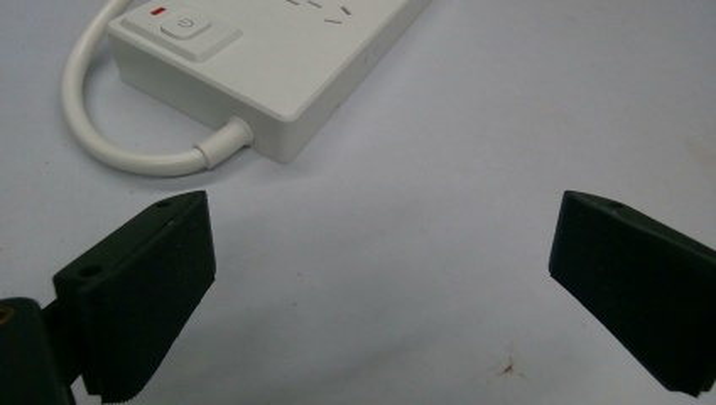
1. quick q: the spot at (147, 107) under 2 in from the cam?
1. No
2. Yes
1.
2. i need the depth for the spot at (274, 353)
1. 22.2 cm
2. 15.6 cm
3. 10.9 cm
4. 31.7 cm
3.
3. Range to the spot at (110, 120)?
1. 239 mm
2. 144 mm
2.
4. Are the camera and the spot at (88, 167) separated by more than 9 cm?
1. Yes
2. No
1.
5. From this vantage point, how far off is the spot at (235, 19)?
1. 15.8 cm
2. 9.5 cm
1.
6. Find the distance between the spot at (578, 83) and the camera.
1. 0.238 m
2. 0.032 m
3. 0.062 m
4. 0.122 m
1.
